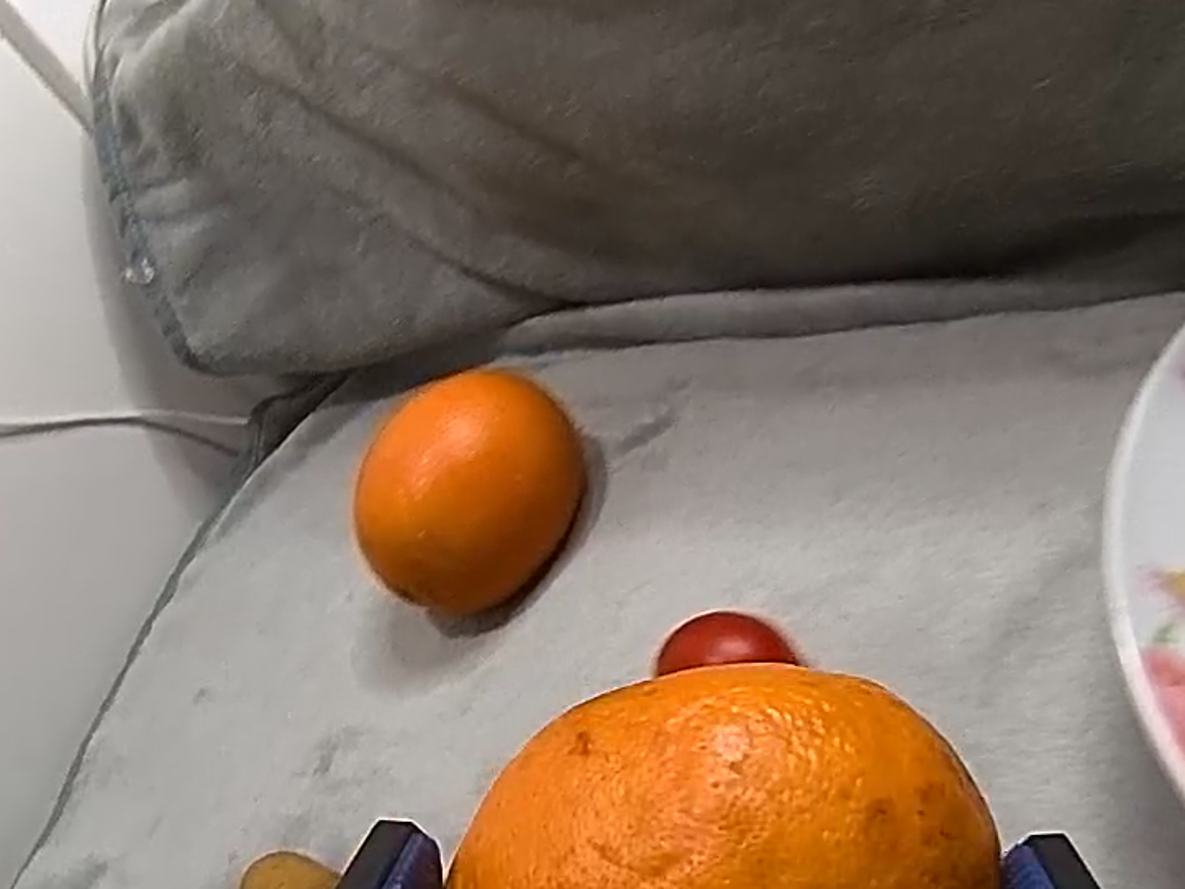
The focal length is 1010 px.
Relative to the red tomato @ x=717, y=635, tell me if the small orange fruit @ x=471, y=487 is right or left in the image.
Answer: left
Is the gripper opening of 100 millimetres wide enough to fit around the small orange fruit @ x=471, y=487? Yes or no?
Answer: Yes.
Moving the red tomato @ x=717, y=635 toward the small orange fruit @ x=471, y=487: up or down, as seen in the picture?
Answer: up
